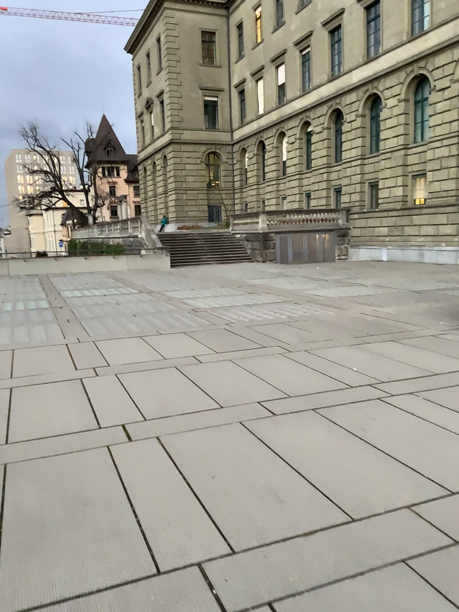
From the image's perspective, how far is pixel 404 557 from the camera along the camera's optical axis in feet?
8.40

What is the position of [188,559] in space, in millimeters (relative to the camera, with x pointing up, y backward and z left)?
(-1321, -2576, 201)

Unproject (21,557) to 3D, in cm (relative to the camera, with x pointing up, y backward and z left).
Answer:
(-133, -262, 107)

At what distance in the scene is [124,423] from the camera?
14.6ft

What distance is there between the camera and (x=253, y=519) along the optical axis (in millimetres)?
2934

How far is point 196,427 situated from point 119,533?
5.11 ft

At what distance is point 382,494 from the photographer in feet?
10.4

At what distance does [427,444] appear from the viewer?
154 inches

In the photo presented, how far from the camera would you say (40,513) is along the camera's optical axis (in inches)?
119

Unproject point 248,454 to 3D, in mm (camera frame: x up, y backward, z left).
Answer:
(-1161, -3801, -151)

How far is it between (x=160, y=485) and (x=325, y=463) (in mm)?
1172

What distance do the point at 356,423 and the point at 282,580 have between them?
2.15 metres

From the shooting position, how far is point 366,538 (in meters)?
2.72

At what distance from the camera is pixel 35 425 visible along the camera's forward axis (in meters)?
4.44

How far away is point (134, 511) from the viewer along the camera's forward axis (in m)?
3.04
